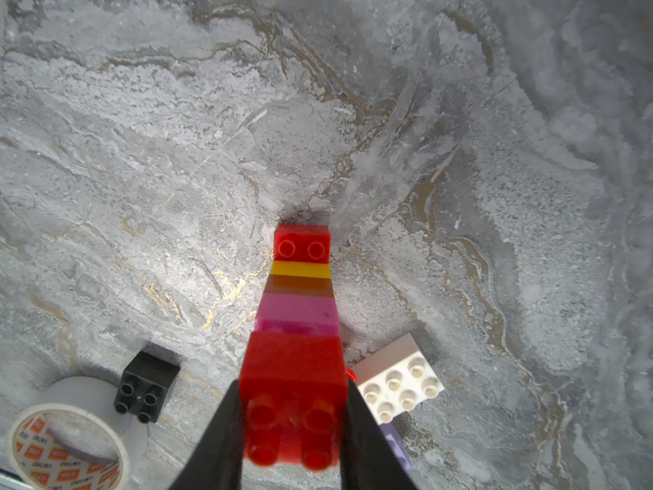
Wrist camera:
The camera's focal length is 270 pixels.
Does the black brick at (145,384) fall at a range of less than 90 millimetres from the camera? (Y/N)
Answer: N
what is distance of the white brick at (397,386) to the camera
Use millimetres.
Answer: About 175 millimetres from the camera.
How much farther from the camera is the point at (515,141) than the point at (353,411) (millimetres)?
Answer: The gap is 81 millimetres.
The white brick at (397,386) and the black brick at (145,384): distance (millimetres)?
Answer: Estimated: 159 millimetres.
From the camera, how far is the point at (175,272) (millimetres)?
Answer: Roughly 164 millimetres from the viewpoint.
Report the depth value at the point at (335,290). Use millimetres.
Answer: I'd estimate 176 millimetres.
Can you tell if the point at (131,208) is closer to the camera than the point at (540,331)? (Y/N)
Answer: Y
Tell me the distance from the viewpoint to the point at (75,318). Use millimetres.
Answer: The point at (75,318) sits about 168 millimetres away.
